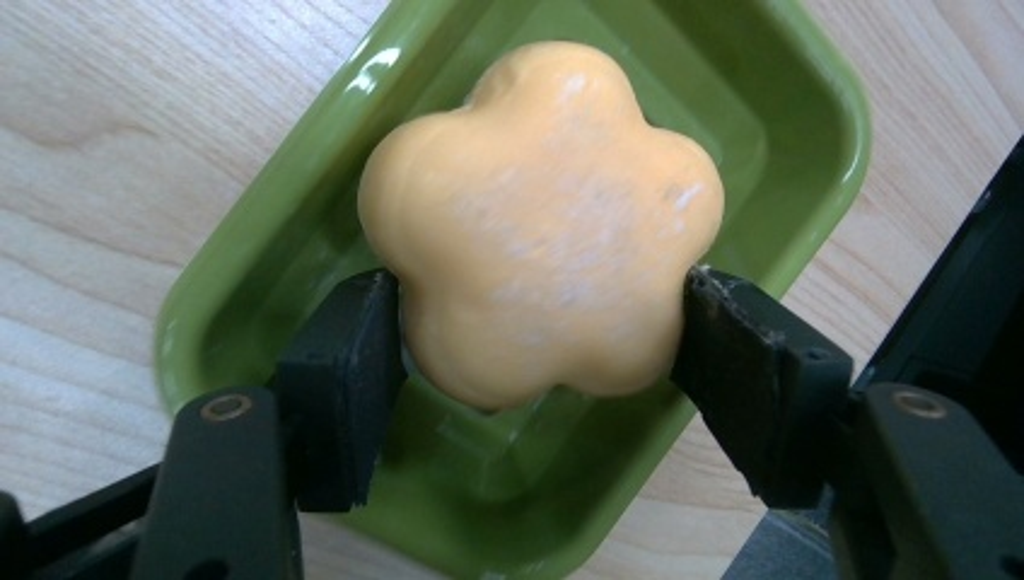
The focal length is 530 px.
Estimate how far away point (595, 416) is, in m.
0.13
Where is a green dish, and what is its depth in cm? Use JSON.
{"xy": [505, 489], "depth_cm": 12.9}
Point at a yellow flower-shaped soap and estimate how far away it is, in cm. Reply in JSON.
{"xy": [542, 204], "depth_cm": 7.2}
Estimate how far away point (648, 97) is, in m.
0.12
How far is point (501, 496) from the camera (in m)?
0.13
